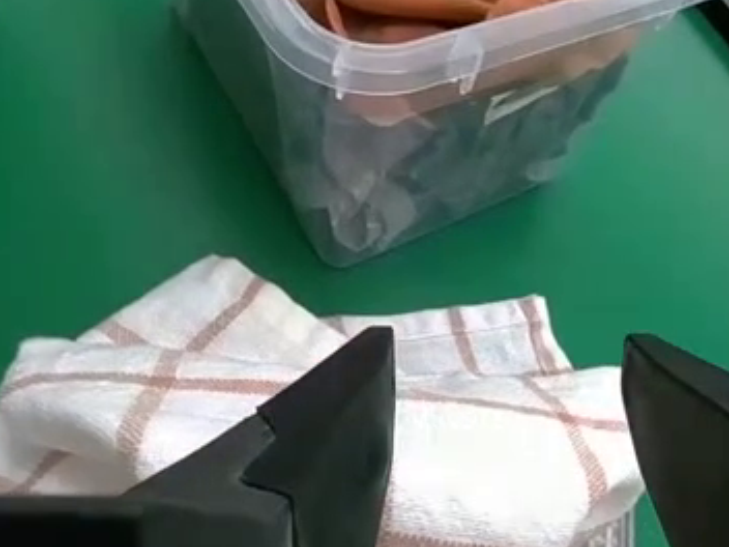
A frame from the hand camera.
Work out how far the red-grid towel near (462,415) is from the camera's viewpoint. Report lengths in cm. 21.2 centimeters from the camera.
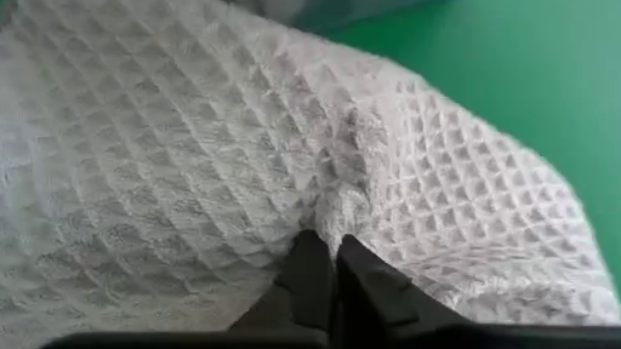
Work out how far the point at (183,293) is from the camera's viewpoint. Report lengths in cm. 10.8 centimeters from the camera.
